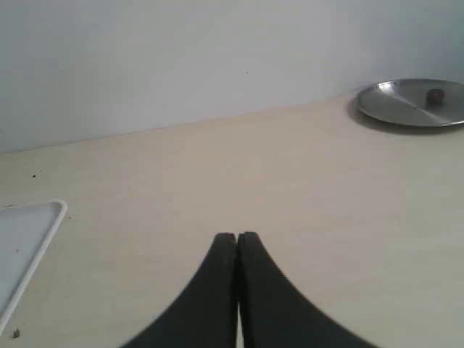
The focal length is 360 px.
From the fingertips, the distance to the white tray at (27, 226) comes to 0.424 metres.
